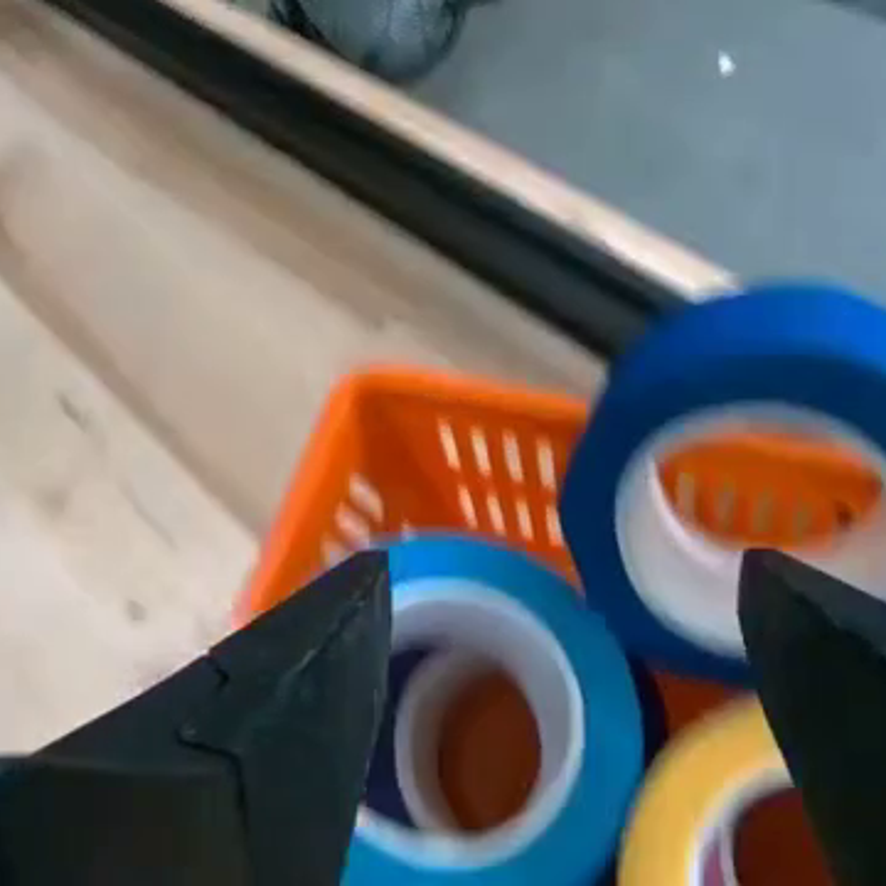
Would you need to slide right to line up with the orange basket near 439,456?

No.

